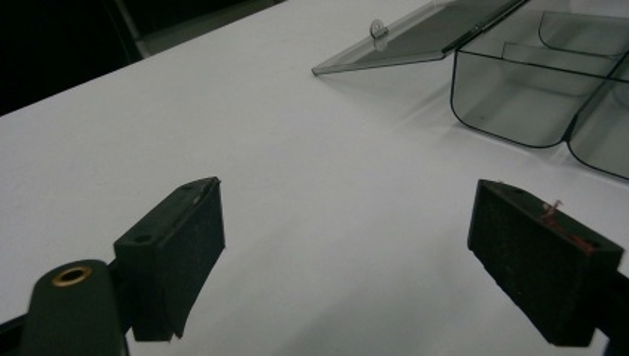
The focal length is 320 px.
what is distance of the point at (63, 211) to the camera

7.2 inches

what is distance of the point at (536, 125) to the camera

6.9 inches

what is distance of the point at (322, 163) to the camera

7.1 inches

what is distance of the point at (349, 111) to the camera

8.4 inches

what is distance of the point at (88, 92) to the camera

11.9 inches

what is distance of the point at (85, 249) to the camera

6.2 inches

